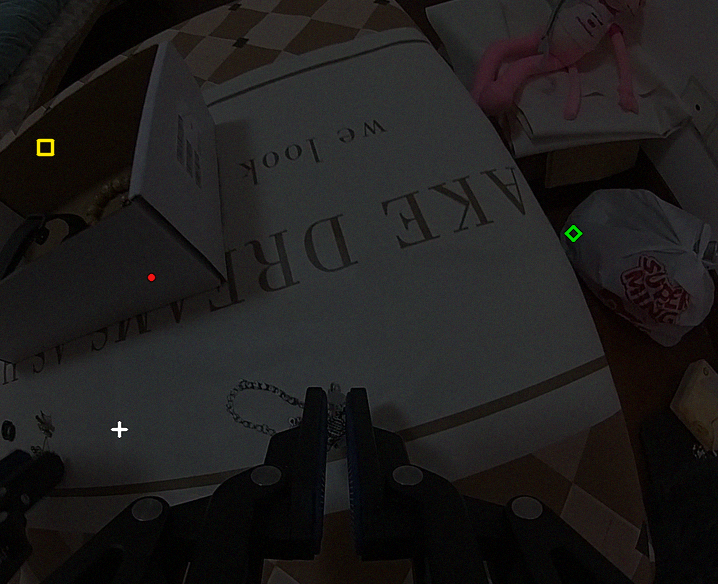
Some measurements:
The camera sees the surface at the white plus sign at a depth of 15 centimetres.
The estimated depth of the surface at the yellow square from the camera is 17 centimetres.
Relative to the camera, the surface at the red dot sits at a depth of 15 centimetres.
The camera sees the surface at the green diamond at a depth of 56 centimetres.
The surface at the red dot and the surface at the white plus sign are 8 centimetres apart.
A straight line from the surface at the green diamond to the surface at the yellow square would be 68 centimetres long.
